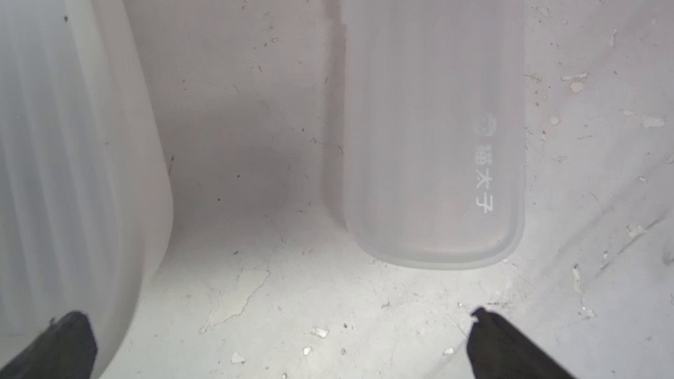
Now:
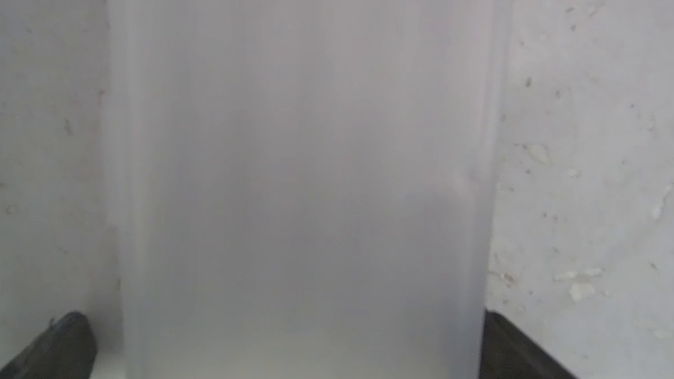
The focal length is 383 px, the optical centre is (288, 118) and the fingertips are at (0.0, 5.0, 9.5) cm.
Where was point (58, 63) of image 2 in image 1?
out of view
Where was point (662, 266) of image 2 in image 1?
[621, 73]
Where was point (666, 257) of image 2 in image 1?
[622, 68]
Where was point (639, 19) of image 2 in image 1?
out of view
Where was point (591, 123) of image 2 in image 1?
out of view
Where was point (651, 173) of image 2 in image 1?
[604, 23]
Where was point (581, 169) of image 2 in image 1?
[567, 20]
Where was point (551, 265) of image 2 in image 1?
[559, 71]
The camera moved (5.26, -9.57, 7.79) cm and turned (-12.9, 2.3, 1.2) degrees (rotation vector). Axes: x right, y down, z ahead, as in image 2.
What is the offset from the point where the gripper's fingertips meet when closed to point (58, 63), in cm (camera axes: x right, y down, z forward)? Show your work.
Same point in image 1: out of view, so can't triangulate
Depth ~ 8.8 cm
Right of the camera = (x - centre x) * depth / focal length = (58 - 288) * 8.8 / 383 = -5.3 cm
Down from the camera = (y - centre y) * depth / focal length = (63 - 118) * 8.8 / 383 = -1.3 cm
Offset = (right, down, depth) - fingertips = (-5.3, -1.3, 8.8) - (0.0, 5.0, 9.5) = (-5.3, -6.3, -0.7) cm
Between the fingers? no
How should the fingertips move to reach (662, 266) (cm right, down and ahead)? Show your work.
Same point in image 1: (621, 73)
Lens distortion: small
Without the rotation = (621, 73) rotated by (12.9, -2.3, -1.2) degrees = (610, -22)
Parallax in y = -22 - 266 = -288 px
Pixels from centre = -22 - 118 = -140 px
Depth = (focal length * move down - pixels from centre * move ahead) / parallax = (383 * (-9.57) - (-140) * 7.79) / (-288) = (-3665.31 - (-1090.6)) / (-288) = -2574.71 / (-288) = 8.9 cm
Right of the camera ~ 8.7 cm
Down from the camera ~ 3.3 cm
Offset = (right, down, depth) - fingertips = (8.7, 3.3, 8.9) - (0.0, 5.0, 9.5) = (8.7, -1.7, -0.6) cm
Between the fingers? no
